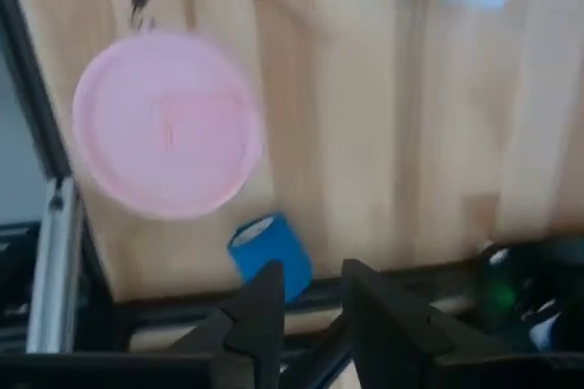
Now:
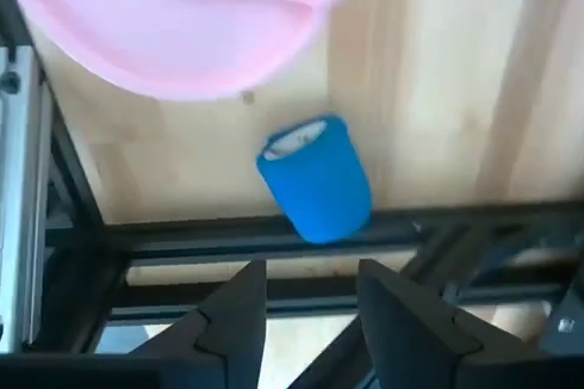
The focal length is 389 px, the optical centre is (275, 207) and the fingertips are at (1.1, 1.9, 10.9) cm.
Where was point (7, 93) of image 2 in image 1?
[55, 210]
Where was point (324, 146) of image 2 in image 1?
[272, 234]
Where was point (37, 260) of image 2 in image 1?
[71, 327]
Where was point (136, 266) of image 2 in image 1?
[139, 332]
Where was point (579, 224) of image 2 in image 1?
[467, 279]
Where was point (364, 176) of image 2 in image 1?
[302, 253]
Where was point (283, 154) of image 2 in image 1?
[245, 240]
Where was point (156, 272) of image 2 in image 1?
[154, 337]
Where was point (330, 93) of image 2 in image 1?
[276, 198]
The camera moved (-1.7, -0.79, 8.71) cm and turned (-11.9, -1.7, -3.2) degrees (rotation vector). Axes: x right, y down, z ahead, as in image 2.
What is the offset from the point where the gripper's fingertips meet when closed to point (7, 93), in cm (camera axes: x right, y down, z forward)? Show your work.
In image 1: (55, 210)
Lens distortion: small
With the camera's turn undone = (55, 210) rotated by (11.9, 1.7, 3.2) degrees = (68, 117)
Disparity in x = 68 − 7 = 61 px
Pixels from centre = 68 − 275 = -207 px
Depth = (focal length × move right − pixels from centre × move ahead) / disparity = (389 × (-1.7) − (-207) × 8.71) / 61 = (-661.3 − (-1802.97)) / 61 = 1141.67 / 61 = 18.7 cm
Right of the camera ≈ -13.1 cm
Down from the camera ≈ -5.6 cm
From the fingertips = (right, down, depth) − fingertips = (-13.1, -5.6, 18.7) − (1.1, 1.9, 10.9) = (-14.2, -7.5, 7.8) cm
Between the fingers? no
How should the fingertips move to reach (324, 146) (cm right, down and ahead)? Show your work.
In image 1: (272, 234)
Lens distortion: small
With the camera's turn undone = (272, 234) rotated by (11.9, 1.7, 3.2) degrees = (284, 153)
Disparity in x = 284 − 324 = -40 px
Pixels from centre = 284 − 275 = 9 px
Depth = (focal length × move right − pixels from centre × move ahead) / disparity = (389 × (-1.7) − 9 × 8.71) / (-40) = (-661.3 − 78.39) / (-40) = -739.69 / (-40) = 18.5 cm
Right of the camera = (x − centre x) × depth / focal length = (324 − 275) × 18.5 / 389 = 2.3 cm
Down from the camera = (y − centre y) × depth / focal length = (146 − 207) × 18.5 / 389 = -2.9 cm
From the fingertips = (right, down, depth) − fingertips = (2.3, -2.9, 18.5) − (1.1, 1.9, 10.9) = (1.2, -4.8, 7.6) cm
Between the fingers? no
